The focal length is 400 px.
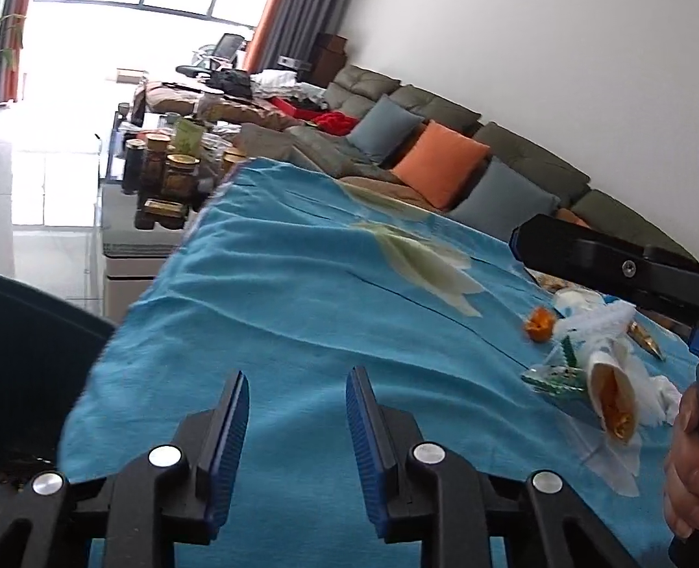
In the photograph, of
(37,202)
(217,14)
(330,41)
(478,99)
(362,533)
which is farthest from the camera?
(217,14)

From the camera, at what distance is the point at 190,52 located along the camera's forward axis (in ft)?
12.60

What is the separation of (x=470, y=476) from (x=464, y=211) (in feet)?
5.90

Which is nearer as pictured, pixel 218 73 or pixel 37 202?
pixel 37 202

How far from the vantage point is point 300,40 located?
3.21 metres

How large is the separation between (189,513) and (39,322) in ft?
0.85

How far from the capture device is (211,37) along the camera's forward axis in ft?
12.95

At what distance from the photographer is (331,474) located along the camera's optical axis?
0.508 ft

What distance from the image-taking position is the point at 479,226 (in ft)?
5.55

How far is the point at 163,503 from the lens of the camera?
0.06 m

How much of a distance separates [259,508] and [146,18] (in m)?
5.08

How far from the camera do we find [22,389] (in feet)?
0.76

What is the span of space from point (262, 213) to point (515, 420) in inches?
10.15

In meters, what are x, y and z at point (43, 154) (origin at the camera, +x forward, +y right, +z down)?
(1.772, -1.798, -0.784)

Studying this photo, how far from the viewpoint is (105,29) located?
3213 millimetres

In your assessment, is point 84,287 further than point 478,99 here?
No

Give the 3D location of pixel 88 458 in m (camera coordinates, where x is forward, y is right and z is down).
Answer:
(0.117, -0.097, 0.068)

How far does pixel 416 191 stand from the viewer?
194.9 centimetres

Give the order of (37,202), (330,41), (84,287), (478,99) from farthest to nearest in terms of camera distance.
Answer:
(330,41) > (478,99) > (37,202) > (84,287)

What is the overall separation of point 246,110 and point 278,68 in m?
1.43

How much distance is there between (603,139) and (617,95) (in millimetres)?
253

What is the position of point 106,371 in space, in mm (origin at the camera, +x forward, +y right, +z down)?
(155, -109, 41)
